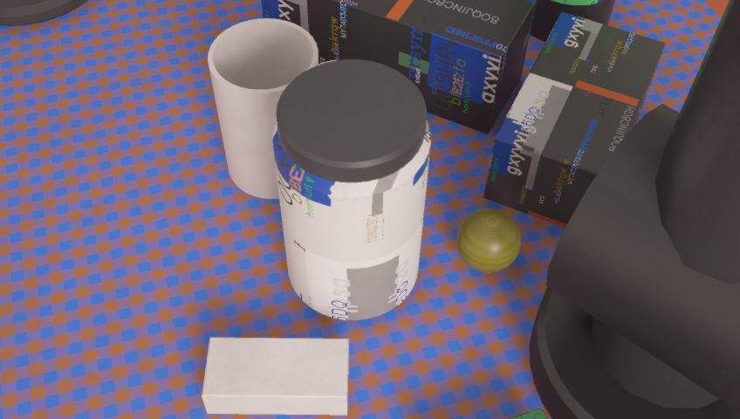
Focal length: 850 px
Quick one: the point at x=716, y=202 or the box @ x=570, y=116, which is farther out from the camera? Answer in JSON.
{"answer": "box @ x=570, y=116"}
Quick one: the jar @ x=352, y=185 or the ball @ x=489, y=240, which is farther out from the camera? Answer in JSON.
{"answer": "ball"}
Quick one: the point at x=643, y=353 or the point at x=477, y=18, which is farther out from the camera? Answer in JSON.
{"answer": "point at x=477, y=18"}
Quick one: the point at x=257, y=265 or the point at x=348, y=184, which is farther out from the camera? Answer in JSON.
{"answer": "point at x=257, y=265"}
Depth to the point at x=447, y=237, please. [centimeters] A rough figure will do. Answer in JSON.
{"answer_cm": 55}
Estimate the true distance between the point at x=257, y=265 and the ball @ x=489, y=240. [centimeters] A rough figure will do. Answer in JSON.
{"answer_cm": 15}
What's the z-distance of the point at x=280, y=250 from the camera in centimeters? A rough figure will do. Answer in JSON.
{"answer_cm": 55}
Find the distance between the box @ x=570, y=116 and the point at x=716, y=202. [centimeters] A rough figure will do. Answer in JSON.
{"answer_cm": 21}
